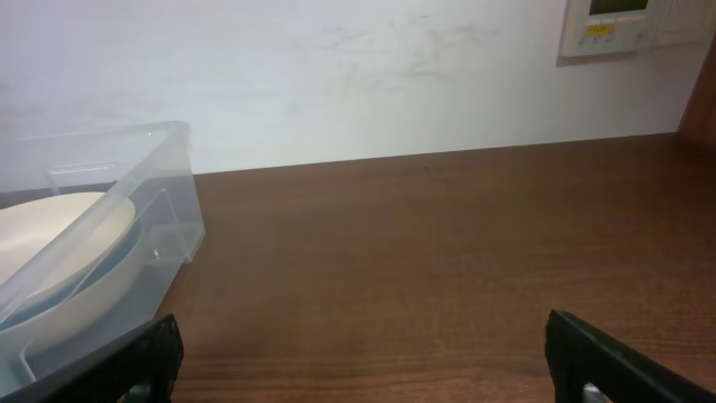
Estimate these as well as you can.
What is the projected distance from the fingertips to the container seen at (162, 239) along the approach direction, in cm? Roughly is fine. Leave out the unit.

23

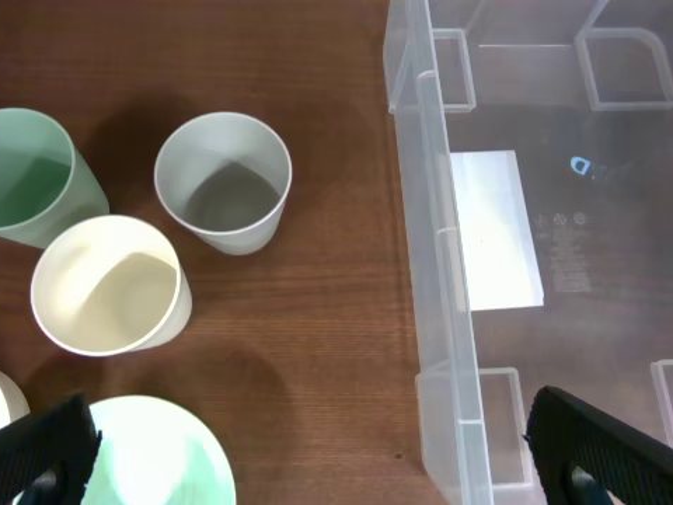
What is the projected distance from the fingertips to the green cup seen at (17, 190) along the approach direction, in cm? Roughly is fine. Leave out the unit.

23

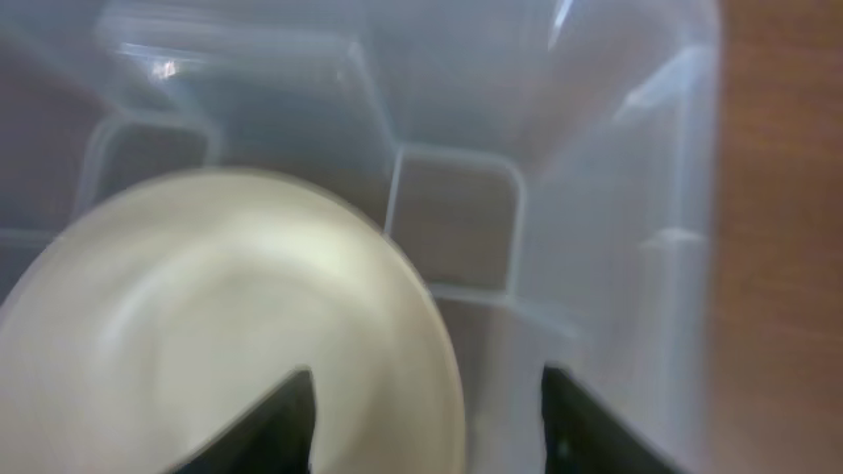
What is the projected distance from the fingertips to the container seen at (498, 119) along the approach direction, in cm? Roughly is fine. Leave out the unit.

19

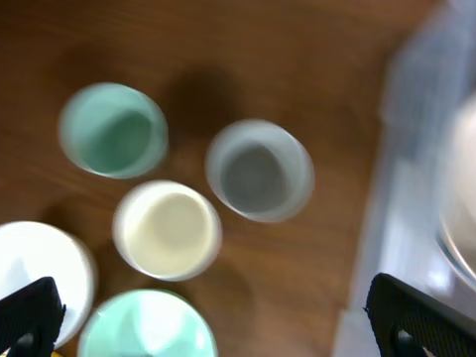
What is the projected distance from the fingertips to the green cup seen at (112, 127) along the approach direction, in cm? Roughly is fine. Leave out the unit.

24

